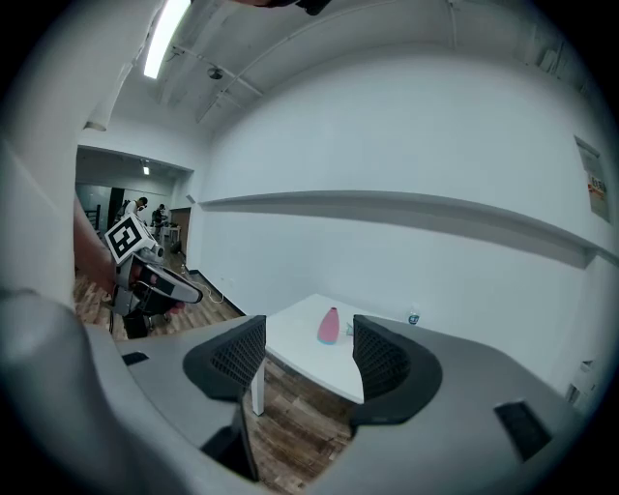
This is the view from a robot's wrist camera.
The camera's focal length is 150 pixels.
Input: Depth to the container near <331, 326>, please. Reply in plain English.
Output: The estimated depth of the container near <331, 326> from the camera is 1.7 ft.
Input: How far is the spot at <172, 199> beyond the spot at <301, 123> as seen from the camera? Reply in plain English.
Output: The spot at <172, 199> sits deeper in the scene than the spot at <301, 123>, by 9.3 ft.
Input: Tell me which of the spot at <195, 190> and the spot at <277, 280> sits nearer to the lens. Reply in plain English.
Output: The nearer to the camera, of the spot at <195, 190> and the spot at <277, 280>, is the spot at <277, 280>.
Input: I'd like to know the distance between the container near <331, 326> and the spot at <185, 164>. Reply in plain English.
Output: The 3D distance between the container near <331, 326> and the spot at <185, 164> comes to 11.9 ft.
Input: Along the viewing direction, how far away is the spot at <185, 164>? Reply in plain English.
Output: The picture puts the spot at <185, 164> at a depth of 7.3 ft.
